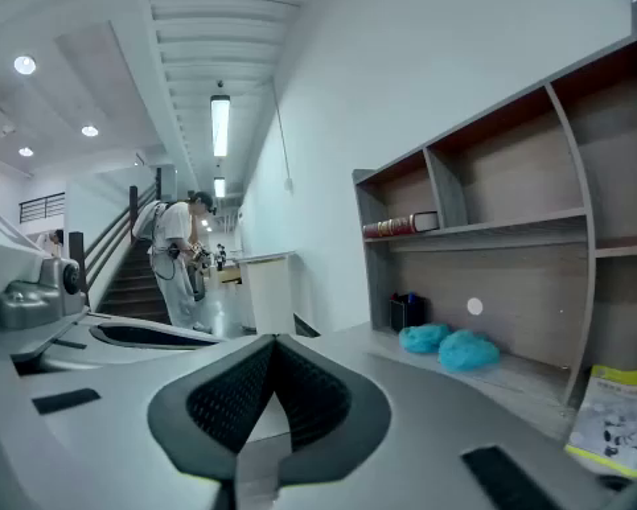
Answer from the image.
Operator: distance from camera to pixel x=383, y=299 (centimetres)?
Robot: around 74.9 centimetres
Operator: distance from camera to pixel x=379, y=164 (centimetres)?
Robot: around 76.5 centimetres
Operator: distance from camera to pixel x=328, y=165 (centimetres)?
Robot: around 109.4 centimetres
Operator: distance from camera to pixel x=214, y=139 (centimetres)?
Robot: around 201.2 centimetres
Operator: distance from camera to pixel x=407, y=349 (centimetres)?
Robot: around 55.4 centimetres
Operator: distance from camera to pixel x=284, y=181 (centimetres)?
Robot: around 169.5 centimetres
